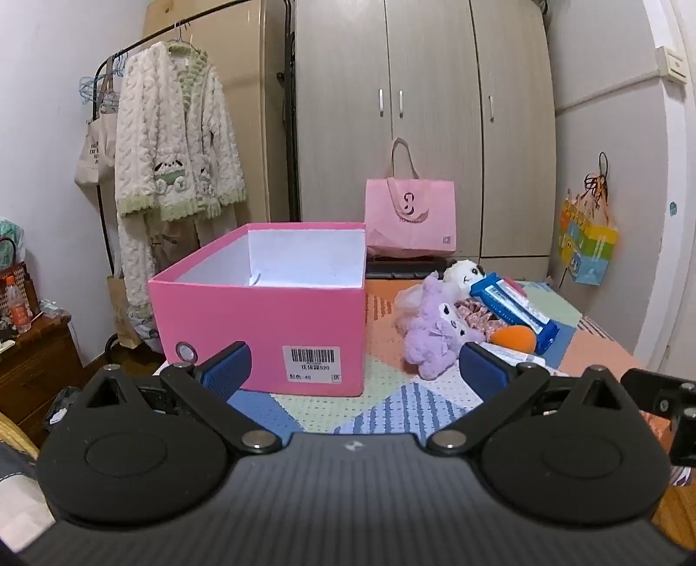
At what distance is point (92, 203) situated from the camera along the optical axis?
114.4cm

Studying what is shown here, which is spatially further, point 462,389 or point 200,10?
point 200,10

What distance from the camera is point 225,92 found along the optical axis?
3.903 ft

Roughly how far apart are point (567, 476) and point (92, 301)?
1701 mm

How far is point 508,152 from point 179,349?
1265 mm

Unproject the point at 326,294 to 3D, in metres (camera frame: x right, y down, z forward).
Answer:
(-0.019, 0.020, 0.255)

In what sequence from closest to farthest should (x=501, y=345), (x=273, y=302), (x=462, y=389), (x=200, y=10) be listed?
(x=273, y=302) → (x=462, y=389) → (x=501, y=345) → (x=200, y=10)

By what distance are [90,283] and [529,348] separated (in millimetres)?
1657

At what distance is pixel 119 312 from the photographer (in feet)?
4.010

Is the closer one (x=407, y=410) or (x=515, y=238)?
(x=407, y=410)

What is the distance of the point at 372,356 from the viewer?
35.9cm

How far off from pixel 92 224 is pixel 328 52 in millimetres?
1292

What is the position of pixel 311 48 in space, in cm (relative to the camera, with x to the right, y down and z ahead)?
(-15.5, -84.8, 103.1)

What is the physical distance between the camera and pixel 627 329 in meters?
0.685

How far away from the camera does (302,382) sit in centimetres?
28.4

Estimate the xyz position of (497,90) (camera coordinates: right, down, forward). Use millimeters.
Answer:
(571, -699, 1041)

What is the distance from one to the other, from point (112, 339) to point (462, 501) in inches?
67.99

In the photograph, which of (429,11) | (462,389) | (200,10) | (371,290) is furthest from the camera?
(200,10)

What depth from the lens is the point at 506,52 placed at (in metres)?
0.982

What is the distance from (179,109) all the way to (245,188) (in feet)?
1.609

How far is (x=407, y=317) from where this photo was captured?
0.387 meters

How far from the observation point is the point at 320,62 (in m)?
1.050

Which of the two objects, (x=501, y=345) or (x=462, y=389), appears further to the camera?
(x=501, y=345)
